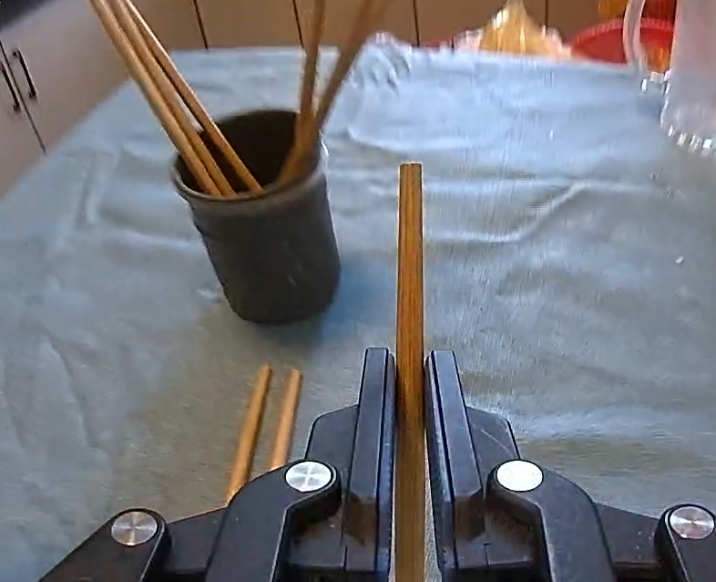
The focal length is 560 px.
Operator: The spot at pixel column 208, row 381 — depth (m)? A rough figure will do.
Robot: About 0.31 metres
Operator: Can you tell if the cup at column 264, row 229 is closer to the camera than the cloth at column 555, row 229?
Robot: Yep
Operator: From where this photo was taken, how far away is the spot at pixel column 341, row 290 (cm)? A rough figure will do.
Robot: About 34 centimetres
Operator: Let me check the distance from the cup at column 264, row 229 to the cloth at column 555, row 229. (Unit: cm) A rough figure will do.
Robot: About 19 centimetres
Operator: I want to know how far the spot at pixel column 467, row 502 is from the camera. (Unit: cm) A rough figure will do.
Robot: About 8 centimetres
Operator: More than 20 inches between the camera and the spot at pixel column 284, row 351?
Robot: Nope
